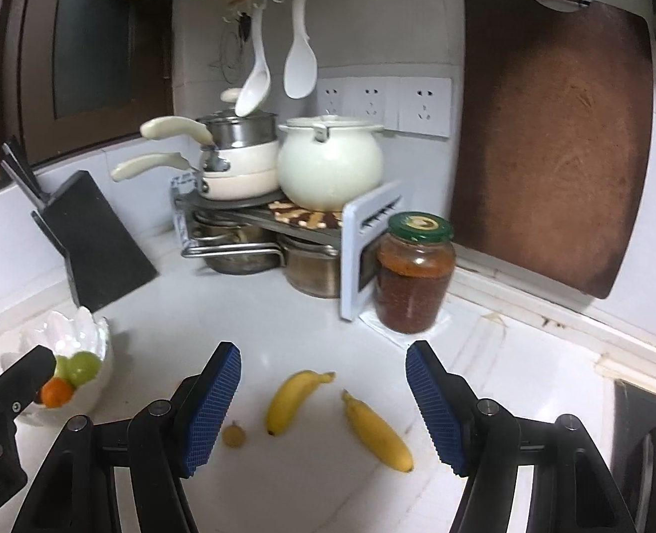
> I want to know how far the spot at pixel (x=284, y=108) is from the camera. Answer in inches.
The depth is 22 inches.
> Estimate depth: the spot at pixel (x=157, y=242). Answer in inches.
Somewhere near 23 inches.
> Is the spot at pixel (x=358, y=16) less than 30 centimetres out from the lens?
Nope
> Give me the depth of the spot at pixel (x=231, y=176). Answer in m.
Its depth is about 0.46 metres.
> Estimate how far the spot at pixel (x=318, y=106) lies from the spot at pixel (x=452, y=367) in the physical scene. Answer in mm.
Approximately 489 millimetres.
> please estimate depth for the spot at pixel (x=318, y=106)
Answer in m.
Its depth is about 0.52 metres.
